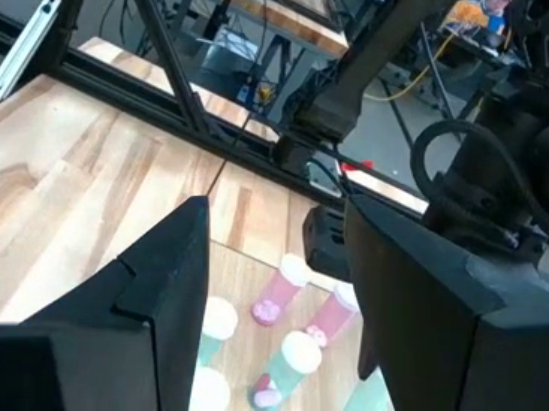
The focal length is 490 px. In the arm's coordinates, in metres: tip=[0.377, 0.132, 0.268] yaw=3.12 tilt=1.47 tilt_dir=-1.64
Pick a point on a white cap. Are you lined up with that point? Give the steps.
White cap: pixel (220, 320)
Spot straight below the gripper: below the picture
Offset right in the picture ~ 0.050 m
Offset up in the picture ~ 0.129 m
Picture right, in the arm's axes = (cos(yaw), sin(yaw)) = (cos(3.12), sin(3.12)) = (-1.000, 0.022)
Picture up, in the arm's axes = (-sin(yaw), cos(yaw)) = (-0.022, -1.000)
Move = offset right * picture right + offset up * picture up = 0.050 * (-1.000, 0.022) + 0.129 * (-0.022, -1.000) = (-0.053, -0.128) m
New position = tip + move = (0.377, 0.132) + (-0.053, -0.128) = (0.324, 0.004) m
Distance to move = sqrt((-0.053)**2 + (-0.128)**2) = 0.139 m
Lined up (within 0.02 m)? 0.139 >= 0.02, so no
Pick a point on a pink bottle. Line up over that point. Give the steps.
Pink bottle: pixel (290, 278)
Spot straight below the gripper: below the picture
Offset right in the picture ~ 0.108 m
Offset up in the picture ~ 0.194 m
Picture right, in the arm's axes = (cos(yaw), sin(yaw)) = (cos(3.12), sin(3.12)) = (-1.000, 0.022)
Picture up, in the arm's axes = (-sin(yaw), cos(yaw)) = (-0.022, -1.000)
Move = offset right * picture right + offset up * picture up = 0.108 * (-1.000, 0.022) + 0.194 * (-0.022, -1.000) = (-0.112, -0.192) m
New position = tip + move = (0.377, 0.132) + (-0.112, -0.192) = (0.265, -0.060) m
Distance to move = sqrt((-0.112)**2 + (-0.192)**2) = 0.222 m
Lined up already (within 0.02 m)? 0.222 >= 0.02, so no
